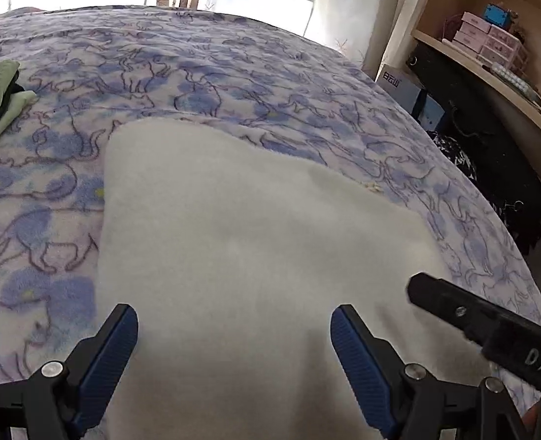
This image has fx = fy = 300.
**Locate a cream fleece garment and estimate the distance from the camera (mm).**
<232, 241>, 164 millimetres

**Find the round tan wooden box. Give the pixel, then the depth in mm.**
I don't see any round tan wooden box in this image.

